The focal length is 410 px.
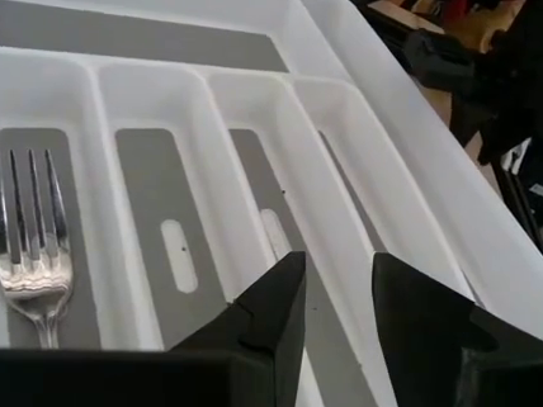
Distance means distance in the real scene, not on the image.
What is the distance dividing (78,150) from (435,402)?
0.700ft

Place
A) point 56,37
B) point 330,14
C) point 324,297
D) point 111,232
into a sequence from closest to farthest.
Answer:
point 111,232 → point 324,297 → point 56,37 → point 330,14

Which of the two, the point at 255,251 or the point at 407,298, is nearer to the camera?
the point at 407,298

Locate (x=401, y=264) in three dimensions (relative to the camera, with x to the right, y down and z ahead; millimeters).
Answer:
(30, 14, 93)

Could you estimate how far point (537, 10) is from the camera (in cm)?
25.0

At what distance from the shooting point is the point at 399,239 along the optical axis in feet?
0.89

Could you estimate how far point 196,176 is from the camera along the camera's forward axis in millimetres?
242

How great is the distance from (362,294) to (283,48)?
9.46 inches

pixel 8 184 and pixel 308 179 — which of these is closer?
pixel 8 184

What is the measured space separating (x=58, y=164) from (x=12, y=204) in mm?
33

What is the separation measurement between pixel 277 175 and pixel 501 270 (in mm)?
164

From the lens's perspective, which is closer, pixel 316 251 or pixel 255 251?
pixel 255 251

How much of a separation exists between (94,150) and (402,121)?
0.23 m

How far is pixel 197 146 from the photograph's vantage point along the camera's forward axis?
0.24 m

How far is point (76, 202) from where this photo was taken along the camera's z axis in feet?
0.68

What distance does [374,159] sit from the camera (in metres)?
0.29

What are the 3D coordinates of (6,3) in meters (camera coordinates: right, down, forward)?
(-0.175, -0.132, 0.276)

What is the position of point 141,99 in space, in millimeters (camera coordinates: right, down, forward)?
(-75, -60, 241)

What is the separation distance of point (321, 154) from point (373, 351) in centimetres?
11.5

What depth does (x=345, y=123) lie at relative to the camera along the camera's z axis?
305mm

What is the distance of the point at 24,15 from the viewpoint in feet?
0.90

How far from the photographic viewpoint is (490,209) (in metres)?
0.27

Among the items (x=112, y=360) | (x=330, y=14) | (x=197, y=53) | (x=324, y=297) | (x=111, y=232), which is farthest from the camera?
(x=330, y=14)
